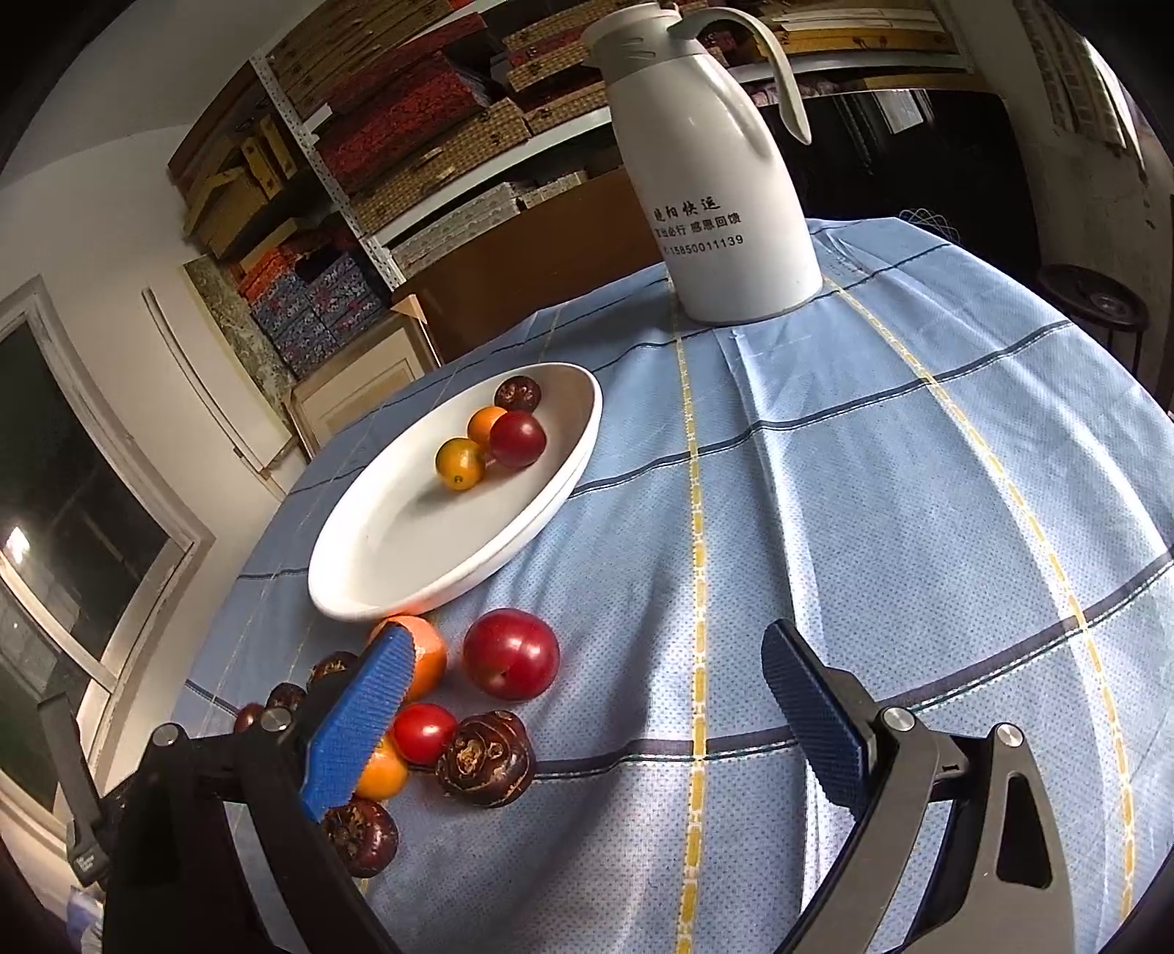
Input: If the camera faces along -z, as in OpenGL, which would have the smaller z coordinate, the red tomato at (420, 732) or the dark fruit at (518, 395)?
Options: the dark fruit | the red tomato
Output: the dark fruit
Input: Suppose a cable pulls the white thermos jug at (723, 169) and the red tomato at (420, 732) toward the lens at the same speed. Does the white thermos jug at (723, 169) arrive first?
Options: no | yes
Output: no
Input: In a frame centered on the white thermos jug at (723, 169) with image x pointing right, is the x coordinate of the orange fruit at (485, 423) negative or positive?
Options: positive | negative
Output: negative
